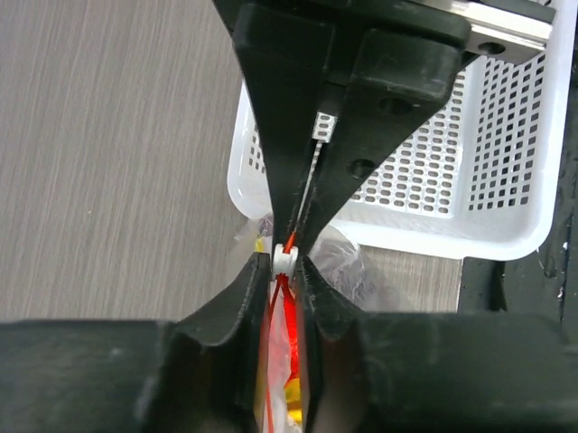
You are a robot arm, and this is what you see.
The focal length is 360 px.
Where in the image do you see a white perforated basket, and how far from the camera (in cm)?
506,180, 32.4 cm
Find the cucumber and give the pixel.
Not in the image.
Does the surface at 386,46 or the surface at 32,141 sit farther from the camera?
surface at 32,141
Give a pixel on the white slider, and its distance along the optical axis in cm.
284,261, 14.4 cm
